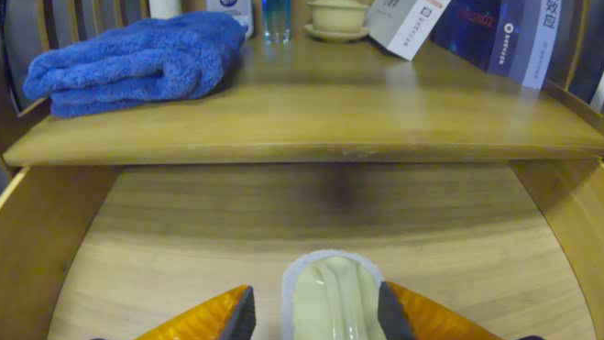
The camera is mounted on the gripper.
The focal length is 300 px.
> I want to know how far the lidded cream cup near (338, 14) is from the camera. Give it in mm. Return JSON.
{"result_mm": 316}
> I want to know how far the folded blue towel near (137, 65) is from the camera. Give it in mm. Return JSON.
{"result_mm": 171}
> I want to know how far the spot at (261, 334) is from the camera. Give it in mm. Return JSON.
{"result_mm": 180}
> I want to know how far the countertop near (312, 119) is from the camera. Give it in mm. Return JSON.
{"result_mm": 181}
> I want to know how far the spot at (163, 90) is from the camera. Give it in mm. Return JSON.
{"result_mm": 191}
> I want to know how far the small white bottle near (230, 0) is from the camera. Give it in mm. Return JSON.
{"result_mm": 327}
